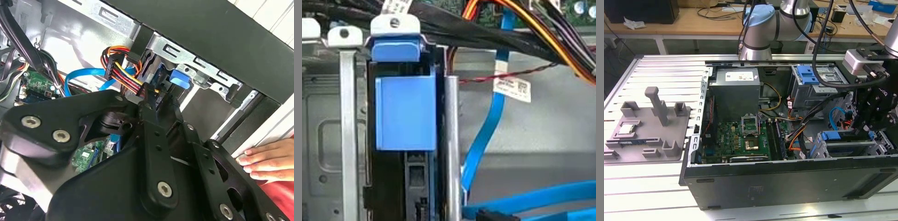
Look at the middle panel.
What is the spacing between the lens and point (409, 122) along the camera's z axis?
0.161m

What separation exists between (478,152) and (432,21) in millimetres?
77

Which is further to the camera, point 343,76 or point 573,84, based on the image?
point 573,84

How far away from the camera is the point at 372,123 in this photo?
6.41 inches

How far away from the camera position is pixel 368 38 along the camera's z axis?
159 mm

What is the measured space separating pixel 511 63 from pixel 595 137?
10.4 centimetres

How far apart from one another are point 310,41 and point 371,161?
0.050 meters

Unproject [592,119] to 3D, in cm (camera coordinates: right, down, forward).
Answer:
(9.8, 0.6, 32.7)

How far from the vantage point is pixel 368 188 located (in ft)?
0.546

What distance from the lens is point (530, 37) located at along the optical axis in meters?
0.256

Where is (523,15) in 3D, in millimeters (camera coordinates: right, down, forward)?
(41, -53, 255)

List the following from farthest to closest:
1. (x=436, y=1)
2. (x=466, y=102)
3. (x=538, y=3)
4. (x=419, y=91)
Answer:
(x=466, y=102) → (x=436, y=1) → (x=538, y=3) → (x=419, y=91)

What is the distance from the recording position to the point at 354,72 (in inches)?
6.37

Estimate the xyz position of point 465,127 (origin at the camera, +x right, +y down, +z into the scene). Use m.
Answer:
(0.011, 0.012, 0.323)

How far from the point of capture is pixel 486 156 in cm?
32.6

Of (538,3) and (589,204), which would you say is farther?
(589,204)

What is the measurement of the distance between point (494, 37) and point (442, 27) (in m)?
0.029

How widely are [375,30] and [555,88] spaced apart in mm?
195

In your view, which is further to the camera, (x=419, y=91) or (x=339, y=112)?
(x=339, y=112)

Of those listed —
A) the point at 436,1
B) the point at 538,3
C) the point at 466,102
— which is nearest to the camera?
the point at 538,3

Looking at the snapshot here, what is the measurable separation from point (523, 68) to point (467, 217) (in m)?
0.090

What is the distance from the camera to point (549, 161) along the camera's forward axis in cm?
32.7

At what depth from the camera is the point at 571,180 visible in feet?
1.078
